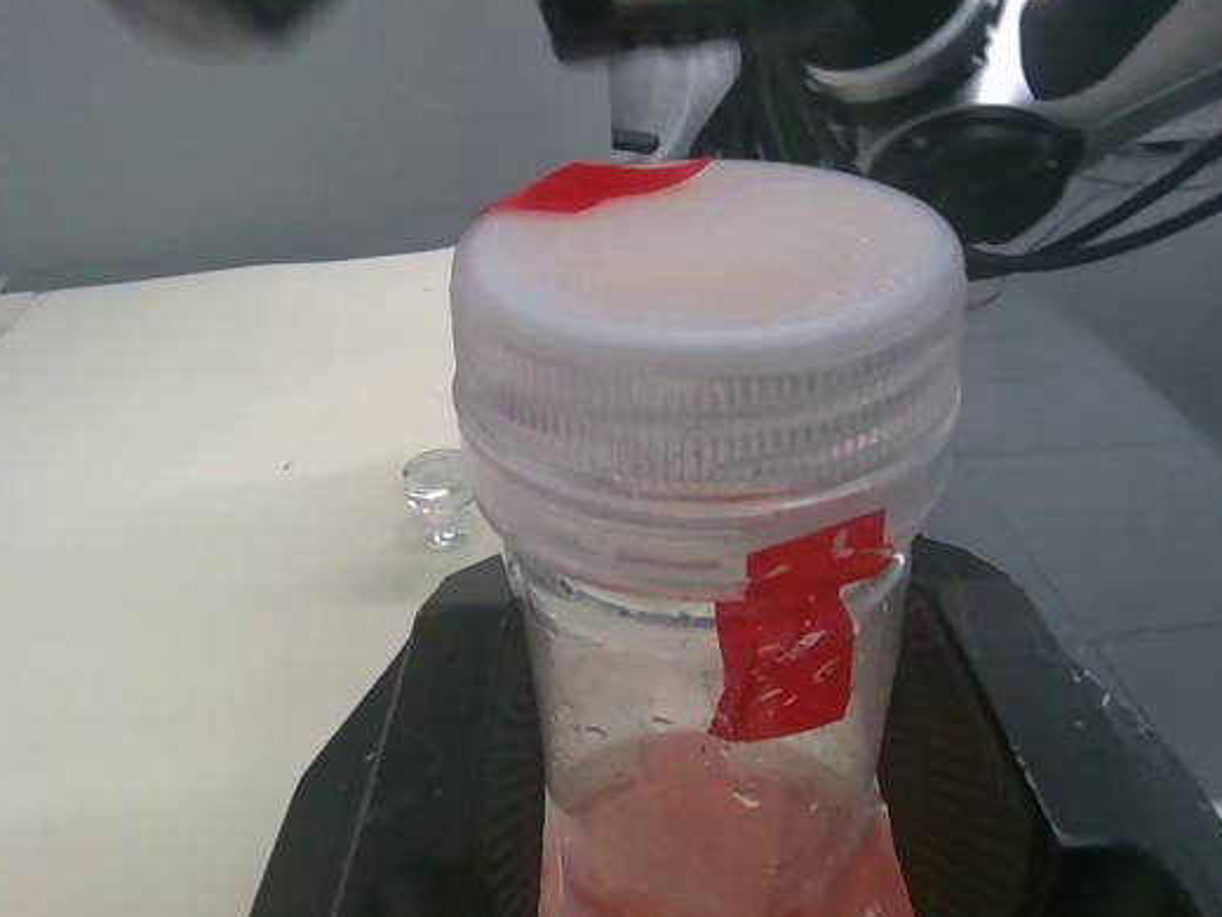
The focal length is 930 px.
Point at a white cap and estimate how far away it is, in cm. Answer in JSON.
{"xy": [708, 372], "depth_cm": 5.6}
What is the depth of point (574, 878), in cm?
8.2
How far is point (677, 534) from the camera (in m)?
0.061
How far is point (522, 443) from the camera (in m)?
0.063
